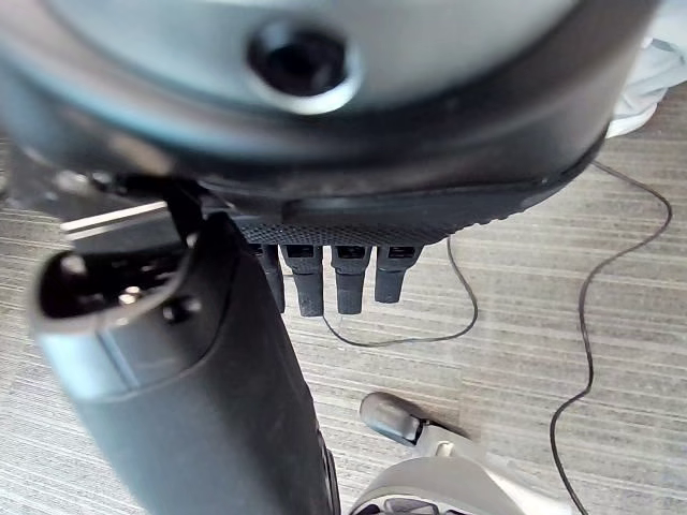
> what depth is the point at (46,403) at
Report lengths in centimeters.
83.1 cm
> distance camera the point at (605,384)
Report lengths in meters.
0.573 m
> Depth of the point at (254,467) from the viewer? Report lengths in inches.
2.2 in
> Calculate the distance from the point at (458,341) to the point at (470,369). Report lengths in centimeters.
5.5 cm
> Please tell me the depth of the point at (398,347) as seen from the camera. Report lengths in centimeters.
65.4 cm
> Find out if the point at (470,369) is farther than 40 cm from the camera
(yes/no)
yes
